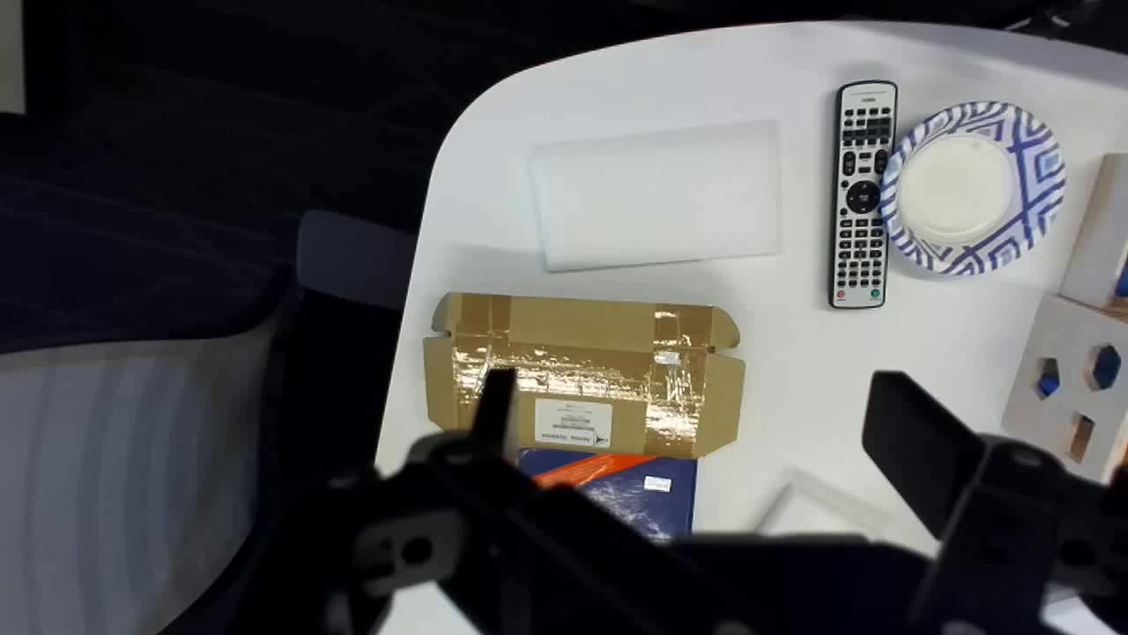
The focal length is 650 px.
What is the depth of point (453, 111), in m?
1.339
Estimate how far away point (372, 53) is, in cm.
132.8
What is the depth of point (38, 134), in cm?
143.8
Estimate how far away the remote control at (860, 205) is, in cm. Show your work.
Physical size ≈ 20.3 cm
Opposite edges: (856, 308), (867, 82)
Size in pixels = sqrt((867 - 856)^2 + (308 - 82)^2) = 226 px
Distance = focal length * physical size / size in pixels = 650 * 20.3 / 226 = 58.4 cm
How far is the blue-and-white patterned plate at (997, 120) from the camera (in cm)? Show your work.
Physical size ≈ 14.8 cm
Opposite edges: (946, 109), (999, 267)
Size in pixels = sqrt((999 - 946)^2 + (267 - 109)^2) = 167 px
Distance = focal length * physical size / size in pixels = 650 * 14.8 / 167 = 57.6 cm
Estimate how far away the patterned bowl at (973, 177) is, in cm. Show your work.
Physical size ≈ 14.8 cm
Opposite edges: (946, 109), (999, 267)
Size in pixels = sqrt((999 - 946)^2 + (267 - 109)^2) = 167 px
Distance = focal length * physical size / size in pixels = 650 * 14.8 / 167 = 57.6 cm
